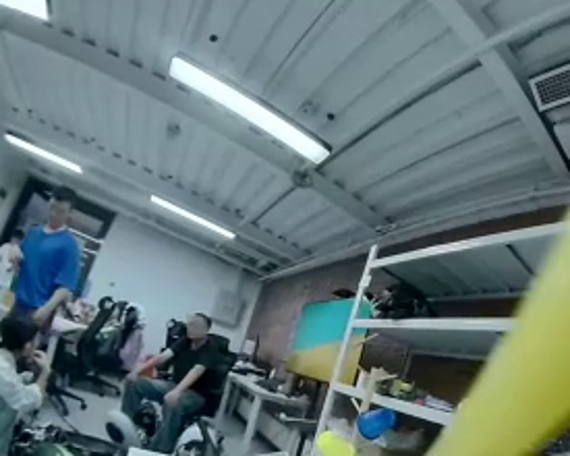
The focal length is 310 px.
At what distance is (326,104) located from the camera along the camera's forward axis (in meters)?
2.42

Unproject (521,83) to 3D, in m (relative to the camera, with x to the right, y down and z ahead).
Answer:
(1.141, -0.859, 1.377)

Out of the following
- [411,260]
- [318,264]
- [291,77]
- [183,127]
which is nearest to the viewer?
[411,260]

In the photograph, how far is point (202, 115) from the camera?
2858 millimetres

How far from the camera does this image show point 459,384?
1.55m

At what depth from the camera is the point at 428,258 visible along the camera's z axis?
1.61 metres

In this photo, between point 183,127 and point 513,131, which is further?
point 183,127

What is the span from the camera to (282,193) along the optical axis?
383.0 cm

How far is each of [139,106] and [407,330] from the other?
3254 millimetres

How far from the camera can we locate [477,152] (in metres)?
2.10

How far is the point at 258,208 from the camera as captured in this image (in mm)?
4329

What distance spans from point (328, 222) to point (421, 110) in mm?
2141

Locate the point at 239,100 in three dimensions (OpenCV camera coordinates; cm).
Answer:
(-31.0, -82.3, 215.2)

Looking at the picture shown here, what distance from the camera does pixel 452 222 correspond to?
233.4cm

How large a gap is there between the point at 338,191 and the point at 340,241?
1.25 metres

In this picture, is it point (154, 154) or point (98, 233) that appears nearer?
point (154, 154)

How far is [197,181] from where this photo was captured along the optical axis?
431.5 cm

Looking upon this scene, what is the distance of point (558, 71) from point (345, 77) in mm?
1305

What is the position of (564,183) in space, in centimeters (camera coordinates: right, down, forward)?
(168.6, -42.1, 153.3)

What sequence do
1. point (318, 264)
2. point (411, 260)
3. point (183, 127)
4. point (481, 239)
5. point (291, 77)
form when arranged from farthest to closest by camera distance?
1. point (318, 264)
2. point (183, 127)
3. point (291, 77)
4. point (411, 260)
5. point (481, 239)

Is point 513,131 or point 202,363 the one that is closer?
point 513,131

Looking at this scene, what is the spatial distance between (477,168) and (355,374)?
184.1 centimetres

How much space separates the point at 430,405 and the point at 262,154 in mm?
2502
